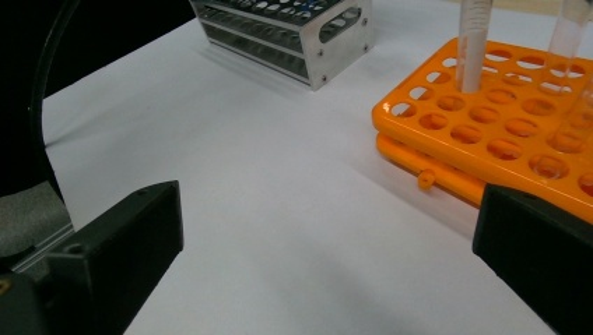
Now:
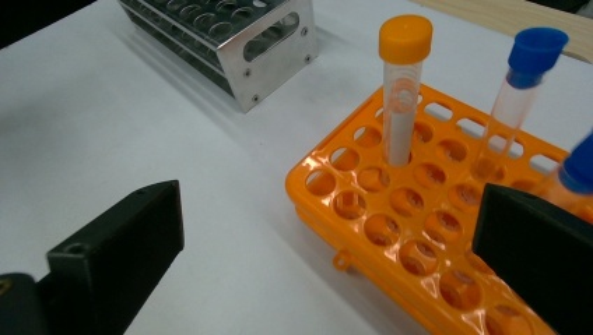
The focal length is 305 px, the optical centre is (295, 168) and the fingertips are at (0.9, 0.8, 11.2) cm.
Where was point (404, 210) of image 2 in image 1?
[484, 119]
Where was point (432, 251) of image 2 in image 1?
[517, 144]
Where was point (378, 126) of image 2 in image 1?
[447, 69]
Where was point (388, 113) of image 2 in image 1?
[463, 36]
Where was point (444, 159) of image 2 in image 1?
[511, 85]
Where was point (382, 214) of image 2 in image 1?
[463, 124]
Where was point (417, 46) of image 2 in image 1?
out of view
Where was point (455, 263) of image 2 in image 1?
[539, 149]
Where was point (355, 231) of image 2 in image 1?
[443, 136]
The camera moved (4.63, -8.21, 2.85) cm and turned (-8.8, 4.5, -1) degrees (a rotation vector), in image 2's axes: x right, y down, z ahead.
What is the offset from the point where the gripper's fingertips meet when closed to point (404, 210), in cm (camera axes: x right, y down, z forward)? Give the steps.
Same point in image 1: (484, 119)
Lens distortion: small
With the camera's turn undone = (484, 119) rotated by (8.8, -4.5, 1) degrees = (459, 76)
Shift in y = 76 − 210 = -134 px
Pixels from centre = 76 − 168 = -92 px
Depth = (focal length × move down − pixels from centre × move ahead) ÷ shift = (305 × (-8.21) − (-92) × 2.85) ÷ (-134) = (-2504.05 − (-262.2)) ÷ (-134) = -2241.85 ÷ (-134) = 16.7 cm
Right of the camera = (x − centre x) × depth ÷ focal length = (404 − 295) × 16.7 ÷ 305 = 6.0 cm
Down from the camera = (y − centre y) × depth ÷ focal length = (210 − 168) × 16.7 ÷ 305 = 2.3 cm
Offset = (right, down, depth) − fingertips = (6.0, 2.3, 16.7) − (0.9, 0.8, 11.2) = (5.1, 1.5, 5.5) cm
If I closed now, would that point be between the fingertips? no
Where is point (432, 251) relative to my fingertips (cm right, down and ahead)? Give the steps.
Same point in image 1: (517, 144)
Lens distortion: small
With the camera's turn undone = (517, 144) rotated by (8.8, -4.5, 1) degrees = (487, 102)
Shift in y = 102 − 251 = -149 px
Pixels from centre = 102 − 168 = -66 px
Depth = (focal length × move down − pixels from centre × move ahead) ÷ shift = (305 × (-8.21) − (-66) × 2.85) ÷ (-149) = (-2504.05 − (-188.1)) ÷ (-149) = -2315.95 ÷ (-149) = 15.5 cm
Right of the camera = (x − centre x) × depth ÷ focal length = (432 − 295) × 15.5 ÷ 305 = 7.0 cm
Down from the camera = (y − centre y) × depth ÷ focal length = (251 − 168) × 15.5 ÷ 305 = 4.2 cm
Offset = (right, down, depth) − fingertips = (7.0, 4.2, 15.5) − (0.9, 0.8, 11.2) = (6.1, 3.4, 4.3) cm
If I closed now, would that point be between the fingertips? no
